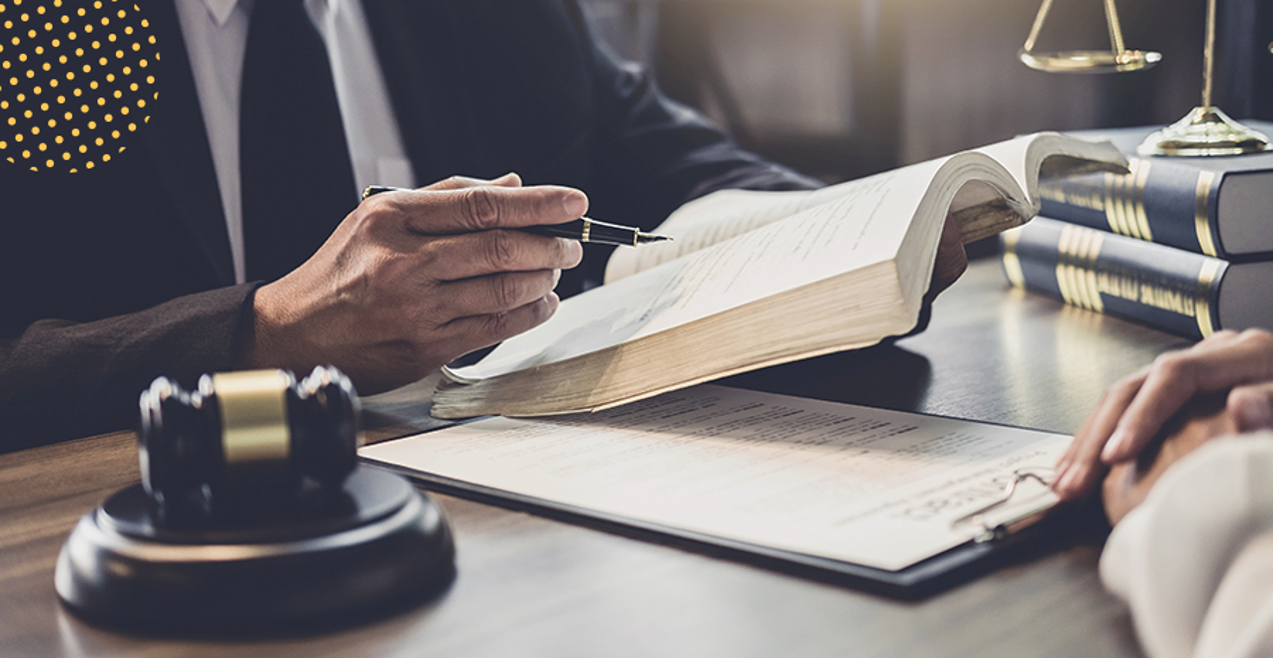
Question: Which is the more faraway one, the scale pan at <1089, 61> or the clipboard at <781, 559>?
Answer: The scale pan

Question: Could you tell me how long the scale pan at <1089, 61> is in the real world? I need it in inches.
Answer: About 3.2 in

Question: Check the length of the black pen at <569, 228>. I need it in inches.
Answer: About 6.0 in

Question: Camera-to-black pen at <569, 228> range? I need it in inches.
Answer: About 31.3 in

